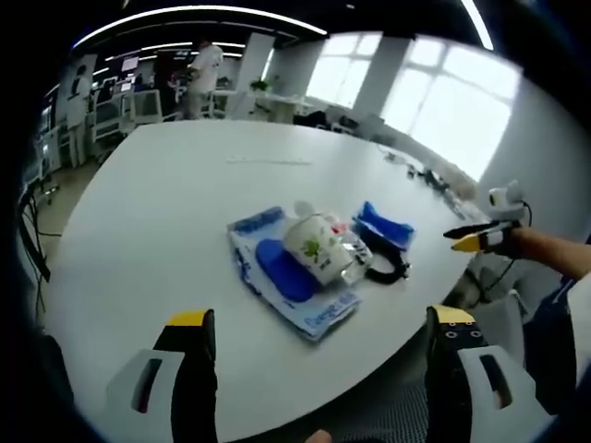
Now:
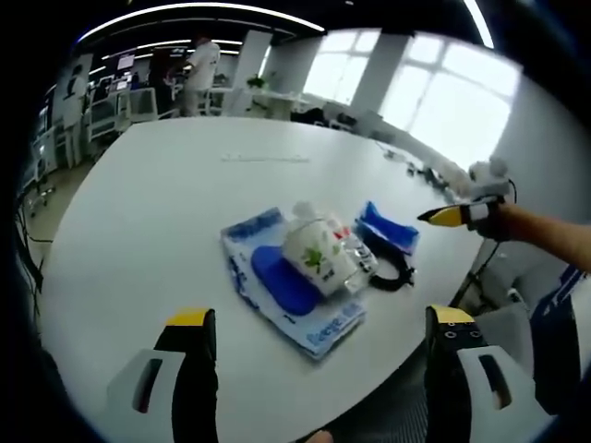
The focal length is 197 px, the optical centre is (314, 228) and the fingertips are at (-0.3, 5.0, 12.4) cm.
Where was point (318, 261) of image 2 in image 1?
[316, 251]
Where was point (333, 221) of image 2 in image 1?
[331, 217]
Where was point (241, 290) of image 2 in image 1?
[246, 277]
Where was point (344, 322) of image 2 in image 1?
[340, 309]
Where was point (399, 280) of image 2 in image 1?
[394, 274]
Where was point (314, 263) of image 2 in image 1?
[312, 253]
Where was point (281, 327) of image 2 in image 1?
[281, 311]
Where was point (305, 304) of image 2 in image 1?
[303, 291]
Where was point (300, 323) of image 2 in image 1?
[299, 308]
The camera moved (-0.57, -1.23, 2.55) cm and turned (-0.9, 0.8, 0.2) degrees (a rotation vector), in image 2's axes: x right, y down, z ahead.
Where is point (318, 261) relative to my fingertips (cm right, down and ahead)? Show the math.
In image 1: (316, 251)
Lens distortion: too large to triangulate
Depth: about 22.0 cm
Right of the camera = (x - centre x) * depth / focal length = (318 - 314) * 22.0 / 197 = 0.4 cm
Down from the camera = (y - centre y) * depth / focal length = (261 - 228) * 22.0 / 197 = 3.7 cm
Offset = (right, down, depth) - fingertips = (0.4, 3.7, 22.0) - (-0.3, 5.0, 12.4) = (0.7, -1.3, 9.6) cm
Between the fingers? no
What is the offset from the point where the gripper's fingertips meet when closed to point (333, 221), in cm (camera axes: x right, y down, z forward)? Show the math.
In image 1: (331, 217)
Lens distortion: small
With the camera's turn undone = (331, 217) rotated by (0.9, -0.8, -0.2) degrees = (328, 214)
Shift in y = 214 - 221 = -7 px, too small to triangulate
Depth: about 30.0 cm
Right of the camera = (x - centre x) * depth / focal length = (333 - 314) * 30.0 / 197 = 2.9 cm
Down from the camera = (y - centre y) * depth / focal length = (221 - 228) * 30.0 / 197 = -1.1 cm
Offset = (right, down, depth) - fingertips = (2.9, -1.1, 30.0) - (-0.3, 5.0, 12.4) = (3.2, -6.1, 17.6) cm
Between the fingers? no
